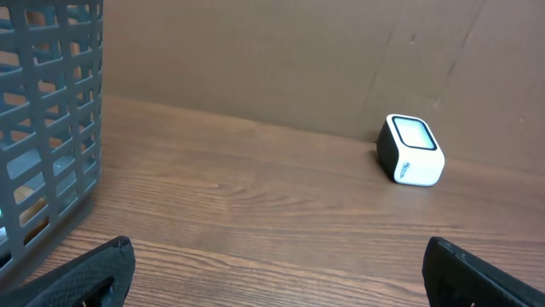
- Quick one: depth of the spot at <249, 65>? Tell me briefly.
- Around 58.7 cm.
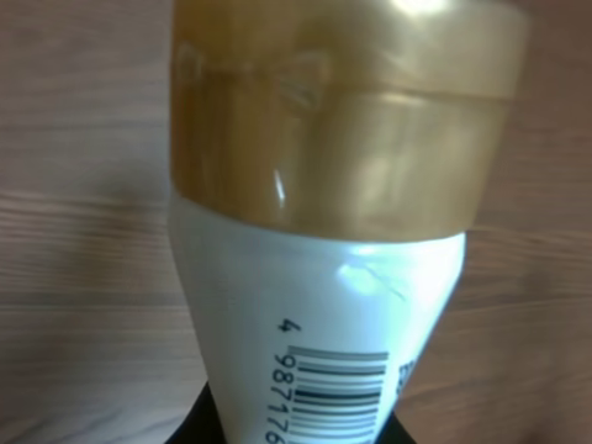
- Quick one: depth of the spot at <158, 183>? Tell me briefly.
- Around 31.6 cm.
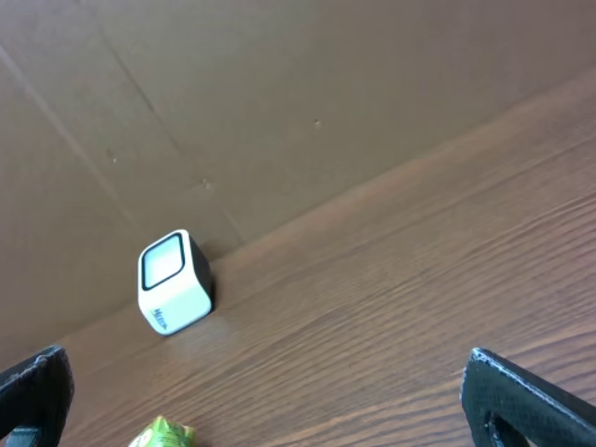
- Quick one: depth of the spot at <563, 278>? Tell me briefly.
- Around 31.9 cm.
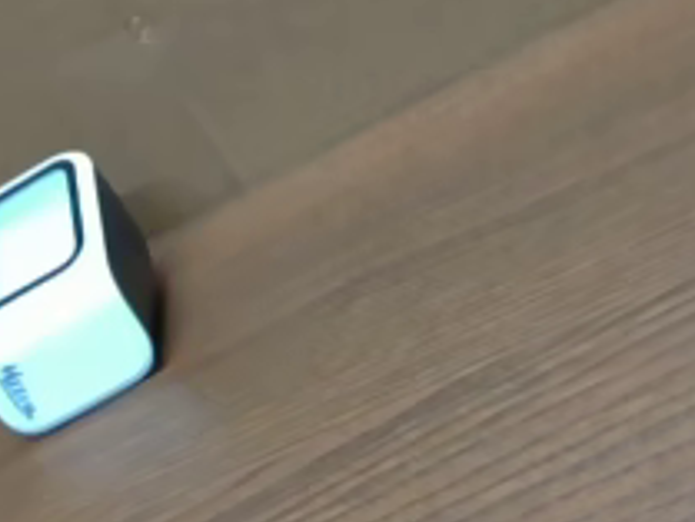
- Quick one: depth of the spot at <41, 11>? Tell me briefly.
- Around 61.4 cm.
